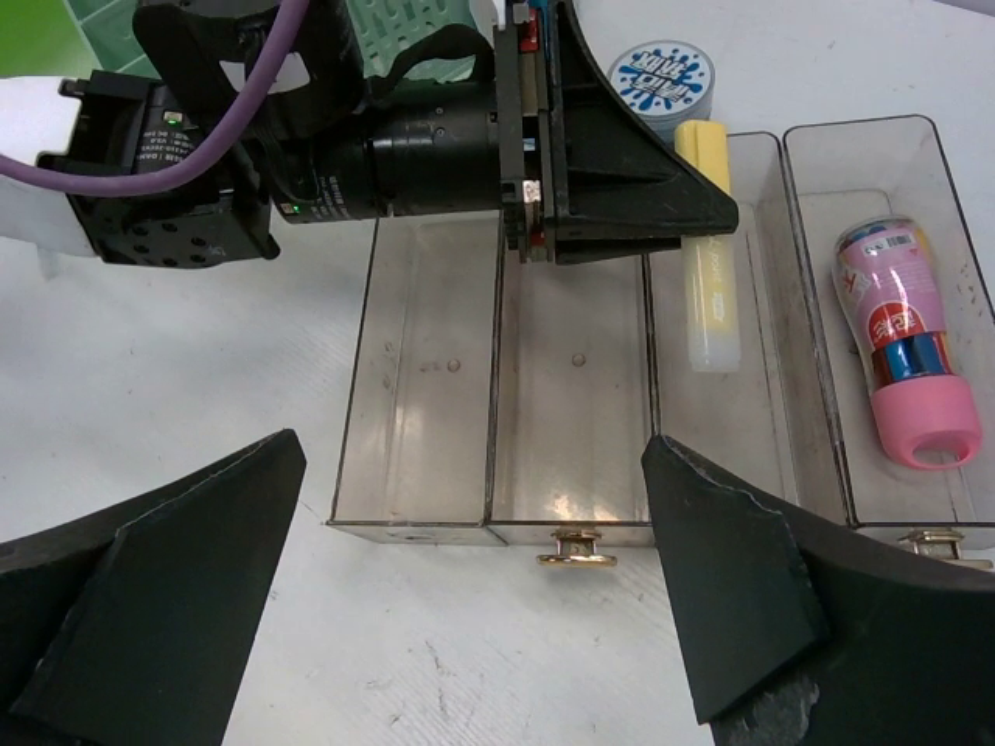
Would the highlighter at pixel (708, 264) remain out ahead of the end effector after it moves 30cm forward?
No
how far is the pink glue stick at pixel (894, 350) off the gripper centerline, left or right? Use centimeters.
Right 20.6cm
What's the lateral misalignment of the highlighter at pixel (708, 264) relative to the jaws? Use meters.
Right 0.096m
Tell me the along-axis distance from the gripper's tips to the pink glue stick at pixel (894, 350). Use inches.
Approximately 4.9in
